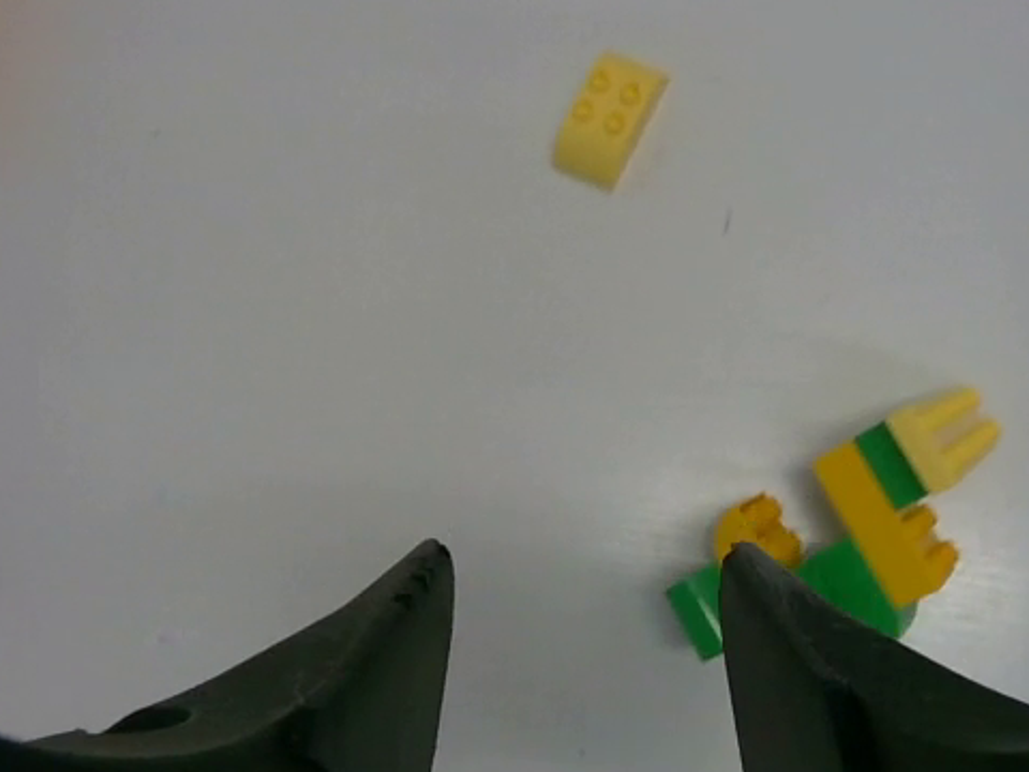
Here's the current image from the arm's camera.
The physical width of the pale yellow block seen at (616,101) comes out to 4 cm.
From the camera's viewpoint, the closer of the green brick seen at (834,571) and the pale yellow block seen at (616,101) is the green brick.
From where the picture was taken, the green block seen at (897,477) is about 31 cm away.
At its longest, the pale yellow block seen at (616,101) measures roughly 6 cm.
